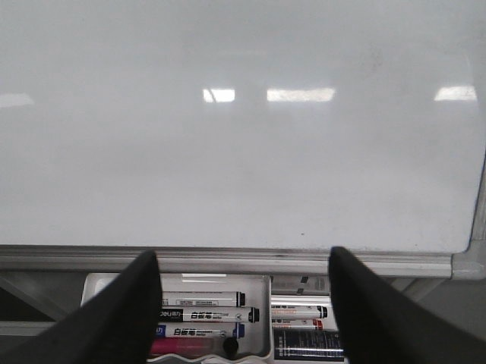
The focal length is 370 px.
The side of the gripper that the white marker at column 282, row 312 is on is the right.
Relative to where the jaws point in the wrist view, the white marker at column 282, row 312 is 26.0 cm down.
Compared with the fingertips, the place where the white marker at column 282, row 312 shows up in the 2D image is lower.
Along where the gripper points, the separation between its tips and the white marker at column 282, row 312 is 28.2 cm.
